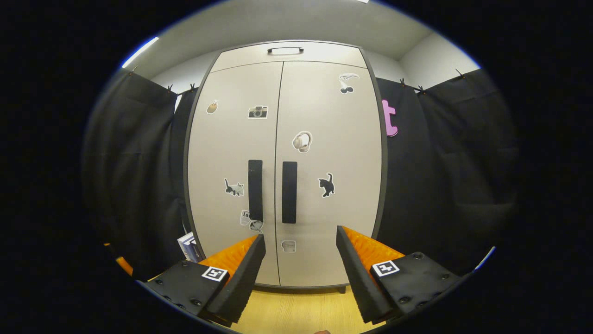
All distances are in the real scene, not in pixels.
Work out how far point column 242, row 88 is from point column 248, row 207.
0.369 m

Which is farther away in this picture, point column 406, row 234 or point column 266, row 116?
point column 406, row 234

i need the depth for point column 287, row 241
0.350 m

Work out which of point column 411, row 106 and point column 242, row 88 is closer to the camera.
point column 242, row 88

What's the depth of point column 248, row 207 in this frame?
0.347 m

Distance of point column 264, row 59 relative to point column 406, row 234?
1.337 m

